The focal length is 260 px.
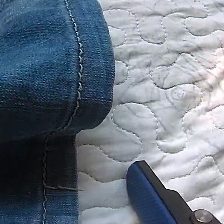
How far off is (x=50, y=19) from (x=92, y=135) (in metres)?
0.06

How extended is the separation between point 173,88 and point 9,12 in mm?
98

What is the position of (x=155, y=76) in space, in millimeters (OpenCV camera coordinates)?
(25, -19, 141)

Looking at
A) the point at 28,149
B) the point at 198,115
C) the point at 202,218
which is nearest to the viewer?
the point at 202,218

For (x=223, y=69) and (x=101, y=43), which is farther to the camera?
(x=223, y=69)

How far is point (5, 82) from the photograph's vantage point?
0.08m

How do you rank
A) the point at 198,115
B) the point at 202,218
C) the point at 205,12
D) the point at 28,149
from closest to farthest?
the point at 202,218 → the point at 28,149 → the point at 198,115 → the point at 205,12

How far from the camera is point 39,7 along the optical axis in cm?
11.1

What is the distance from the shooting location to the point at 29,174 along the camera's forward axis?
0.11 m

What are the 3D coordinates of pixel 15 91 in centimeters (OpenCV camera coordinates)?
(-3.2, -0.7, 8.2)

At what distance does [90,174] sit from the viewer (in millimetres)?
119

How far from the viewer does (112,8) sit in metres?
0.16

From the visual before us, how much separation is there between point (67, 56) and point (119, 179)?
62mm

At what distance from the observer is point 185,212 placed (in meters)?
0.09

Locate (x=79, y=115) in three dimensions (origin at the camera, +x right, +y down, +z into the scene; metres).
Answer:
(-0.012, 0.001, 0.096)

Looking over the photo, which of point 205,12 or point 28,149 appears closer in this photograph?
point 28,149

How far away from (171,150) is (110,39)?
62mm

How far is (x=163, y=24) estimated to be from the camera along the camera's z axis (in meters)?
0.15

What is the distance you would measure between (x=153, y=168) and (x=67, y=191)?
43 millimetres

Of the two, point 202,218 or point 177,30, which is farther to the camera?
point 177,30

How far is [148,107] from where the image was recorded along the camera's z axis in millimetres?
134

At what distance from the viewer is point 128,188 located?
0.387ft

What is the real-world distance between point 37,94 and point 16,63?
0.02m
